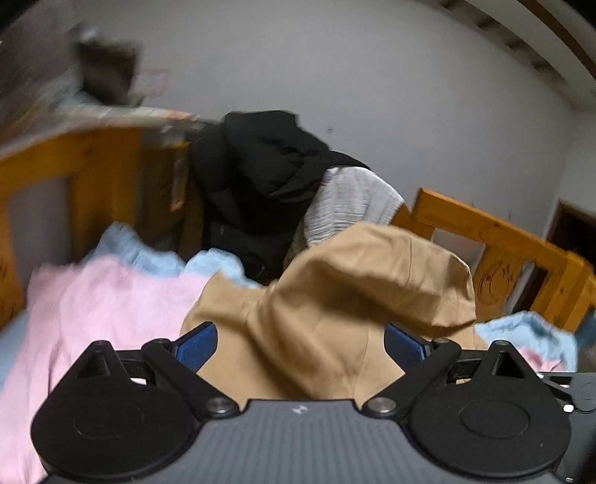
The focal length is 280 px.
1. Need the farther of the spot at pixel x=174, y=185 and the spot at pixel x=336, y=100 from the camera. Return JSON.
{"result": "spot at pixel x=336, y=100"}
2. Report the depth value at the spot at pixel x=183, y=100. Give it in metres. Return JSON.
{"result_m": 1.69}
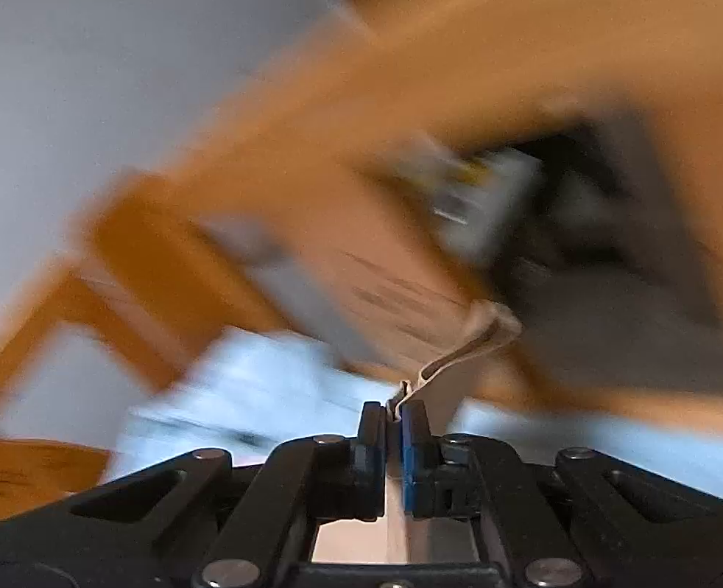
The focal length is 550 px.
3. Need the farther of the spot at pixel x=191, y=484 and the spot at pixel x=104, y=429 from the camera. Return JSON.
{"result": "spot at pixel x=104, y=429"}
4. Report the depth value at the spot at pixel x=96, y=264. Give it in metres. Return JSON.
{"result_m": 0.48}
